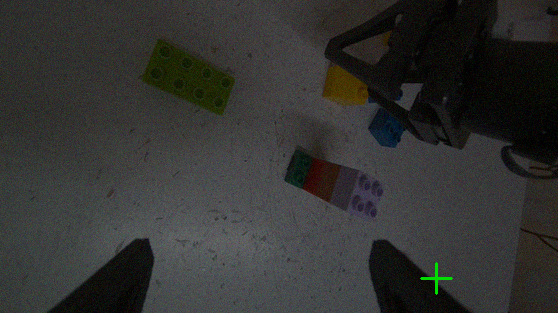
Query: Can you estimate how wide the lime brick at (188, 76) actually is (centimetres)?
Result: 3.1
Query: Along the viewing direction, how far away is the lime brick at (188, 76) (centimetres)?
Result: 17.2
